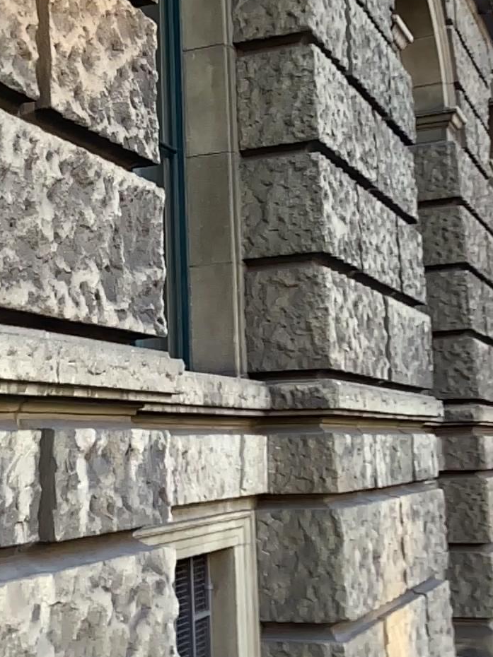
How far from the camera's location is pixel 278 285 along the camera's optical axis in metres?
4.88

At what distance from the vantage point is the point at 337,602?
201 inches

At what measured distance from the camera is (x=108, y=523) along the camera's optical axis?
2823mm

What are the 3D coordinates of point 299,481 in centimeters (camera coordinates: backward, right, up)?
(-490, 22, -64)

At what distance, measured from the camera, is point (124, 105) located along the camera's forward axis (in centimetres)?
313

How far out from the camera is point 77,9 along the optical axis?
285cm

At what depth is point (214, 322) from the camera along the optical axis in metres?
4.94

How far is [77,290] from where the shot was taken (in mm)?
2764

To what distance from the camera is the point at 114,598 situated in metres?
2.81

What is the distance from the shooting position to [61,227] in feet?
8.86
